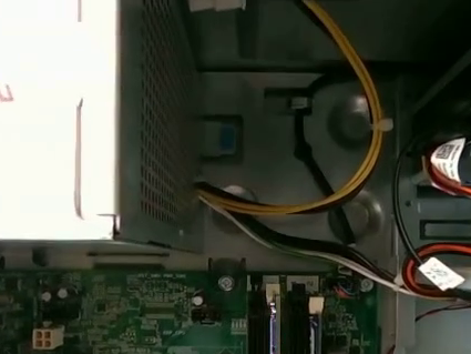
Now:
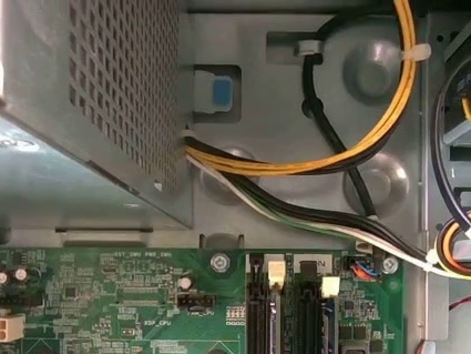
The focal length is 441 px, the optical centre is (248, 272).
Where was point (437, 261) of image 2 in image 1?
[402, 284]
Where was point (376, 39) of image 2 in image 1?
[356, 94]
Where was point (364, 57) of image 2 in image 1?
[346, 109]
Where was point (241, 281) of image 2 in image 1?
[243, 297]
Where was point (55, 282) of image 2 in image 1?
[89, 298]
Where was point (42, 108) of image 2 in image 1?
[132, 225]
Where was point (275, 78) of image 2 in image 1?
[271, 126]
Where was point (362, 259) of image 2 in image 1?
[343, 280]
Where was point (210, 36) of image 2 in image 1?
[216, 90]
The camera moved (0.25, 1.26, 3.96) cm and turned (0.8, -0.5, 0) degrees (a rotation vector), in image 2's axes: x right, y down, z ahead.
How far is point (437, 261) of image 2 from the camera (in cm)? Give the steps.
In image 1: (402, 284)
Lens distortion: small
Without the rotation = (402, 284) rotated by (-0.8, 0.5, 0) degrees = (406, 290)
Disparity in x = 406 - 437 = -31 px
Pixels from centre = 406 - 248 = 158 px
Depth = (focal length * move right - pixels from centre * move ahead) / disparity = (441 * 0.25 - 158 * 3.96) / (-31) = (110.25 - 625.68) / (-31) = -515.43 / (-31) = 16.6 cm
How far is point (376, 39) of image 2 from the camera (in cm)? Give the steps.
In image 1: (356, 94)
Lens distortion: small
Without the rotation = (356, 94) rotated by (-0.8, 0.5, 0) degrees = (359, 101)
Disparity in y = 101 - 39 = 62 px
Pixels from centre = 101 - 272 = -171 px
Depth = (focal length * move down - pixels from centre * move ahead) / disparity = (441 * 1.26 - (-171) * 3.96) / 62 = (555.66 - (-677.16)) / 62 = 1232.82 / 62 = 19.9 cm
